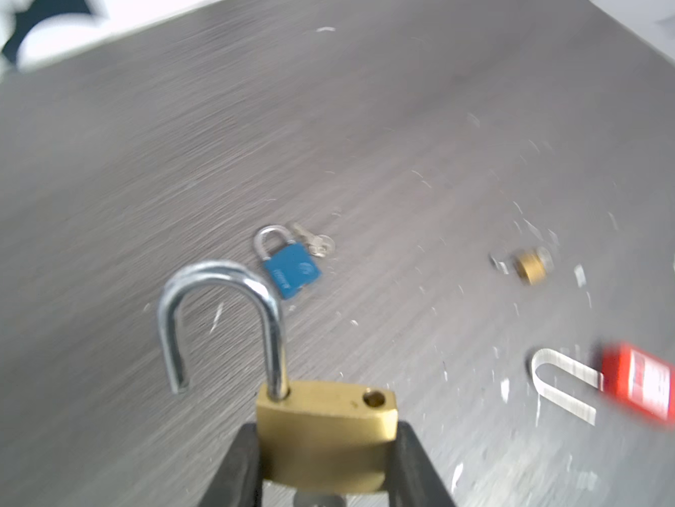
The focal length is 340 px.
Of the small silver key at column 318, row 243 and the brass padlock at column 325, row 424, the camera is farther from the small silver key.
The blue padlock at column 291, row 269 is approximately 37 mm in width.
Seen from the camera, the blue padlock at column 291, row 269 lies at a depth of 285 mm.
